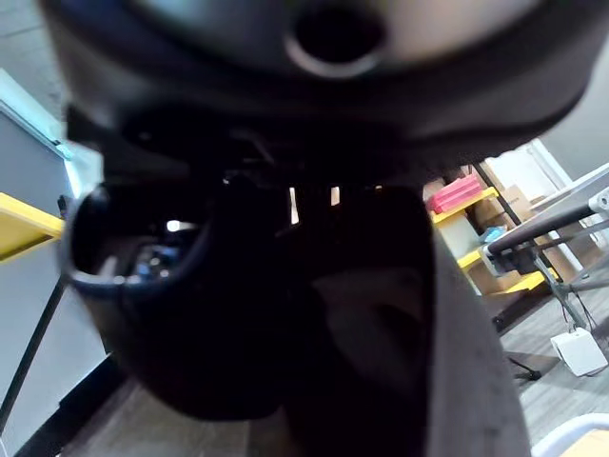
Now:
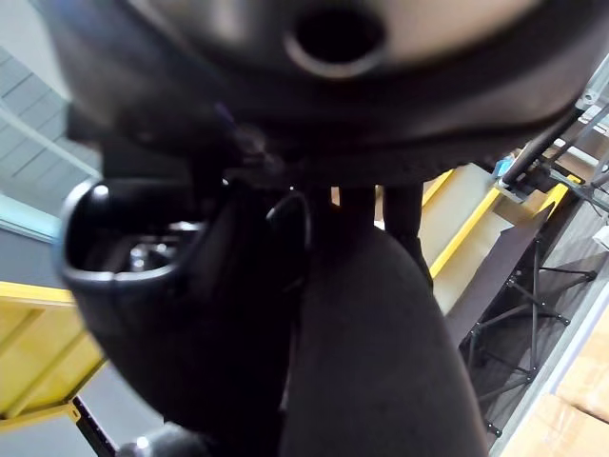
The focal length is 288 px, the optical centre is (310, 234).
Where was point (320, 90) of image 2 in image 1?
on the gripper
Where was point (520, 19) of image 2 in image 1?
on the gripper
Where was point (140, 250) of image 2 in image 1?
moved
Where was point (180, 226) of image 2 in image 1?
moved
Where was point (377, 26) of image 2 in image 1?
on the gripper
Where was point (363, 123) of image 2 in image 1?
on the gripper
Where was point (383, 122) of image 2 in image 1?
on the gripper
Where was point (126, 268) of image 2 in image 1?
on the gripper
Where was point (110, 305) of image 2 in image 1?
on the gripper
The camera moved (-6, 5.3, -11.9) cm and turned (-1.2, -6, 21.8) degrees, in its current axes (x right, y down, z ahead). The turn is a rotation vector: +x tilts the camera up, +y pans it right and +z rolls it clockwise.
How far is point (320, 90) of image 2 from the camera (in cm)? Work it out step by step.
Match in image 1: it moves with the camera, so can't triangulate
Depth ~ 4.9 cm
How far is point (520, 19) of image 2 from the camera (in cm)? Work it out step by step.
Match in image 1: it moves with the camera, so can't triangulate
Depth ~ 4.3 cm
